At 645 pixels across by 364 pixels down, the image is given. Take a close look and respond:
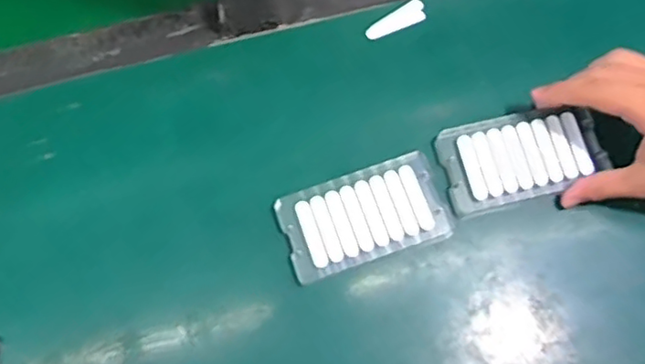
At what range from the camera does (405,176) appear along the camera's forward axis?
0.474 m

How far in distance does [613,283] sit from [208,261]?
30.7 centimetres

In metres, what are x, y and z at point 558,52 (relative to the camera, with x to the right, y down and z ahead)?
(0.227, -0.124, 0.596)

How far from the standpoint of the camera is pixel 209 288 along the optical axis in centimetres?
47.4

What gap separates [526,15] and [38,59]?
428mm

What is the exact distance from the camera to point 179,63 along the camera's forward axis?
51.3cm

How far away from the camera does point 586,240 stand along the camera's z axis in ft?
1.544

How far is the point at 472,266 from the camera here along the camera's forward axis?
46.2cm

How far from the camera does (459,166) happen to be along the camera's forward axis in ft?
1.567

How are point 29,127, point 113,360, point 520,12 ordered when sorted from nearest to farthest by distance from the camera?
point 113,360, point 29,127, point 520,12

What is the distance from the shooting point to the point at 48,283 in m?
0.468

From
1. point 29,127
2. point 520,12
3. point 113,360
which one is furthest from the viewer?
point 520,12

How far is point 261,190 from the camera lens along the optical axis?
49.5cm

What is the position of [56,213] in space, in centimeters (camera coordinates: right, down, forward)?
(-20.7, 2.5, 48.3)

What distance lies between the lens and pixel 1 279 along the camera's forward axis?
0.468 m

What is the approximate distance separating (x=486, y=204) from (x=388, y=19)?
0.176 metres

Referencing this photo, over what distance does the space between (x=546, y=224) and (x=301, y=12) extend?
0.264 m

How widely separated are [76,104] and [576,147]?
1.312ft

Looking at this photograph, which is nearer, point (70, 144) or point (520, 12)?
point (70, 144)

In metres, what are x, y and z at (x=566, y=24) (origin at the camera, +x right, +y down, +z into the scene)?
(0.229, -0.148, 0.581)

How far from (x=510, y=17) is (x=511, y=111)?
0.106 meters

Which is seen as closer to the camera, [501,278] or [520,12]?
[501,278]
